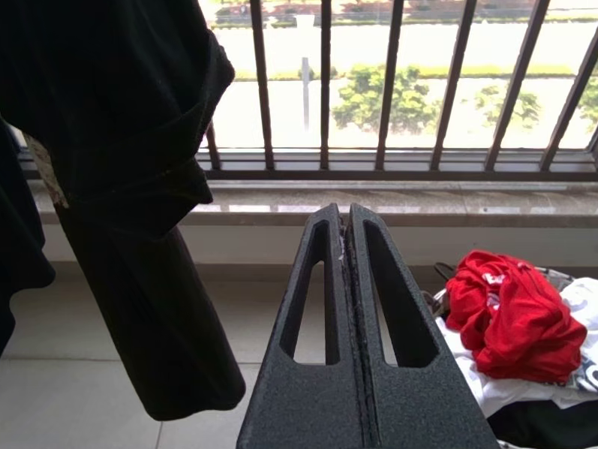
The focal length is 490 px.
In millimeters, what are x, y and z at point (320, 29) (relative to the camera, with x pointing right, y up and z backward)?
(45, 416, -1052)

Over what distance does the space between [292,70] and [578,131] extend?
29.34 inches

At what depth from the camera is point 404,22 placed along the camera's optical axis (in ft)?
3.43

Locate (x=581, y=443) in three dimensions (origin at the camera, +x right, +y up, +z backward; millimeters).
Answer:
(393, -304, -659)

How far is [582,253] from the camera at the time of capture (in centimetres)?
127.0

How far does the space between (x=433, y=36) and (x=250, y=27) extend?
0.40m

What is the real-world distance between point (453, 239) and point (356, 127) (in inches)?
14.85

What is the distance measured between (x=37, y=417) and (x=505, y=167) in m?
1.24

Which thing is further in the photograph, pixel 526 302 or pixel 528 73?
pixel 528 73

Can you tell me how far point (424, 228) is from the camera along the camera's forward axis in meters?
1.21

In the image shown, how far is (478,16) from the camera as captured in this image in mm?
1040

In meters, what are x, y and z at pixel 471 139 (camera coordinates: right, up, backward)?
(0.444, 0.219, -1.257)

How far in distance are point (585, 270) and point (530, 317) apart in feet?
2.60

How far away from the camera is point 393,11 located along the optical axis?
1021 mm

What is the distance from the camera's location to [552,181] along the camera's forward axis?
1.22 m

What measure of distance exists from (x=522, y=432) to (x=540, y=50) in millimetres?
834

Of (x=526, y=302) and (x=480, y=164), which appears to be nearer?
(x=526, y=302)

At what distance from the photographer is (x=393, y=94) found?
1.17 m

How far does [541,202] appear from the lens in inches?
47.15

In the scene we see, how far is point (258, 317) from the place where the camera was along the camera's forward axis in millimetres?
1329
